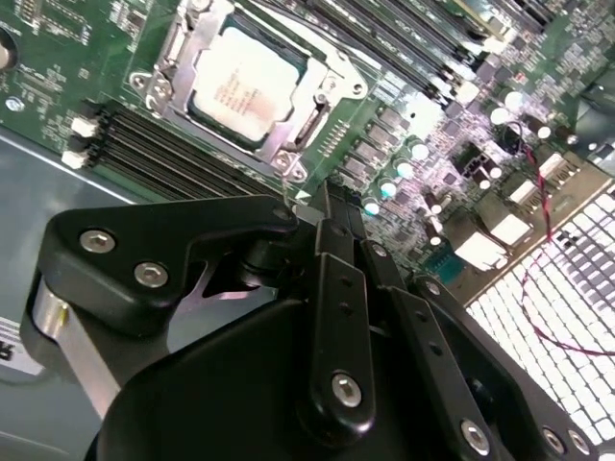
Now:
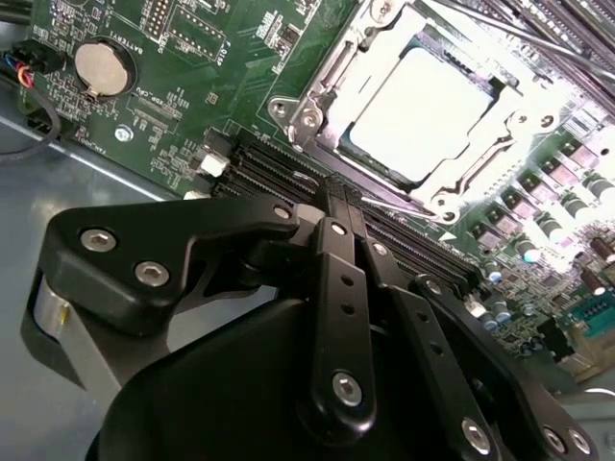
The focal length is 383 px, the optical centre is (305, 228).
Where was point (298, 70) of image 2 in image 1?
[148, 49]
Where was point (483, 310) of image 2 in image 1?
hidden
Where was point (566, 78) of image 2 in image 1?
[364, 53]
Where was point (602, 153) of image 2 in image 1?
[411, 116]
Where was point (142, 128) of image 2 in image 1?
[30, 99]
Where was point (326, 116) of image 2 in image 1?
[172, 86]
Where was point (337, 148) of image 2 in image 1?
[188, 113]
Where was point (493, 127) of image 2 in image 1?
[310, 92]
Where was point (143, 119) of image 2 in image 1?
[30, 92]
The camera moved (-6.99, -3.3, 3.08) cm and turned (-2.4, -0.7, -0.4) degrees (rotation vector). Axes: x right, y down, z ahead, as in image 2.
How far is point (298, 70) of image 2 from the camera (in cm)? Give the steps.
In image 1: (148, 49)
Lens distortion: small
Without the rotation = (148, 49) rotated by (2.4, 0.7, 0.4) degrees = (152, 29)
Disparity in x = 152 - 298 = -146 px
Pixels from centre = 152 - 305 = -153 px
Depth = (focal length * move right - pixels from centre * move ahead) / disparity = (383 * (-6.99) - (-153) * 3.08) / (-146) = (-2677.17 - (-471.24)) / (-146) = -2205.93 / (-146) = 15.1 cm
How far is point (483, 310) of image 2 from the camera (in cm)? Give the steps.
In image 1: hidden, so can't triangulate
Depth by eye ~ 19.3 cm
